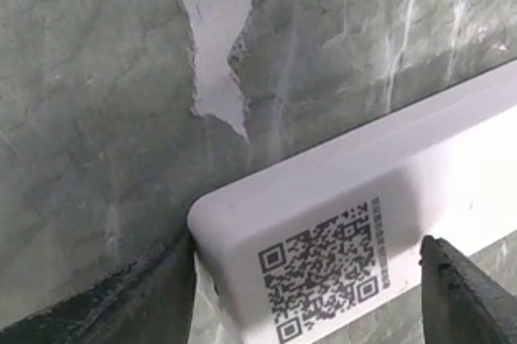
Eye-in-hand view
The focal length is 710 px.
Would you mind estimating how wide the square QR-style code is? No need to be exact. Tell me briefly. Best guess: 3 cm.
